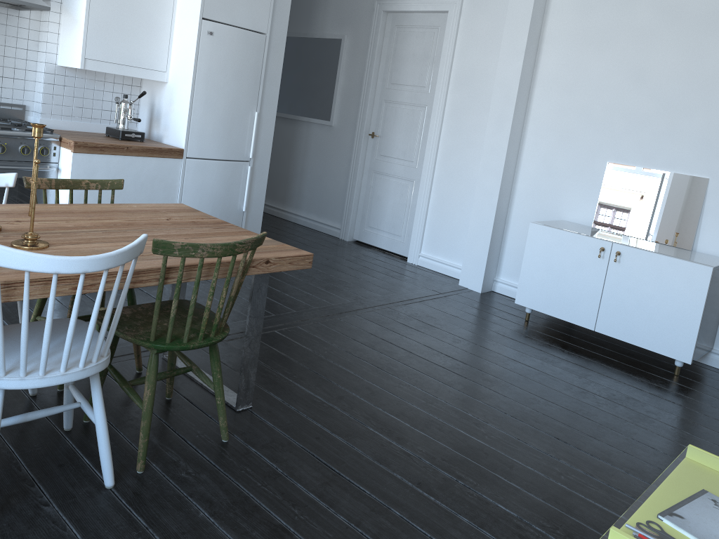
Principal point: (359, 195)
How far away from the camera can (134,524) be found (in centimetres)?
186

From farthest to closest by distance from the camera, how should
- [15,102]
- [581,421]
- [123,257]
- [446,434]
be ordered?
1. [15,102]
2. [581,421]
3. [446,434]
4. [123,257]

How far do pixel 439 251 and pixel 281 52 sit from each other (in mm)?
2263

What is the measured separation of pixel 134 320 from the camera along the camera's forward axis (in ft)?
7.46

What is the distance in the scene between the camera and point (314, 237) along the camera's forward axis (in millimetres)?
6360

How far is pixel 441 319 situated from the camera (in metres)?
4.29

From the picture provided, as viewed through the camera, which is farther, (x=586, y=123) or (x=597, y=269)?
(x=586, y=123)

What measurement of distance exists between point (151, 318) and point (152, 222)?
20.9 inches

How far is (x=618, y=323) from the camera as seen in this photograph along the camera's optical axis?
4044 mm

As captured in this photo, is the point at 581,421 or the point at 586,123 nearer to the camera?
the point at 581,421

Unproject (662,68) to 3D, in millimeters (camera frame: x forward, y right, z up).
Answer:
(4397, 2155, 906)

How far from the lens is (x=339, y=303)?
169 inches

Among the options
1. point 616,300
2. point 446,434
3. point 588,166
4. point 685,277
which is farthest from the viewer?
point 588,166

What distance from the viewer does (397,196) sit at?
607cm

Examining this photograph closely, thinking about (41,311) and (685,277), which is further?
(685,277)

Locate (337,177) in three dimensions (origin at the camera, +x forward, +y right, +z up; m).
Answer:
(6.56, -0.23, 0.20)

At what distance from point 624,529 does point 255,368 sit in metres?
7.41

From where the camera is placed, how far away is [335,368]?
320 centimetres

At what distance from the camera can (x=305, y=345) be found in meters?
3.45

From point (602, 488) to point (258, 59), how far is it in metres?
3.63

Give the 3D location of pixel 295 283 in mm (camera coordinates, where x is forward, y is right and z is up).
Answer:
(4613, -474, -657)

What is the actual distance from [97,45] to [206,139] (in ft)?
3.12

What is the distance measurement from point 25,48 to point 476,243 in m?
3.71
